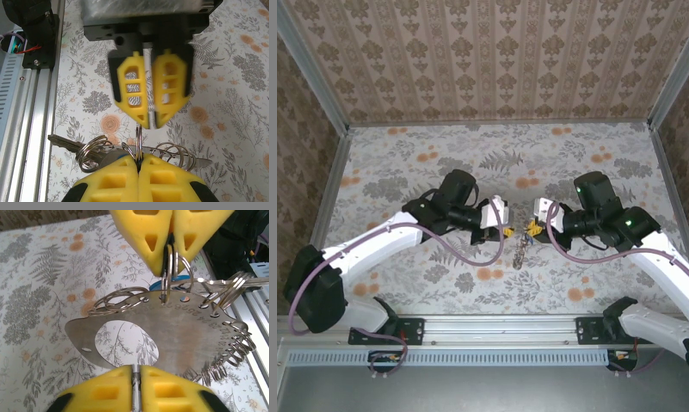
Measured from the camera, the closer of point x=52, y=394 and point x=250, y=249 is point x=52, y=394.
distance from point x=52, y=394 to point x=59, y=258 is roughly 32.7 cm
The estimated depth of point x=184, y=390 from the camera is 6.5 cm.
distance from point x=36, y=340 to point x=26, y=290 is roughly 14.2 cm
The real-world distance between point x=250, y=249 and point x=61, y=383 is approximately 42.1 cm.
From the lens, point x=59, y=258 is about 44.8 cm away.
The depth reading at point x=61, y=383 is 28.0 cm.
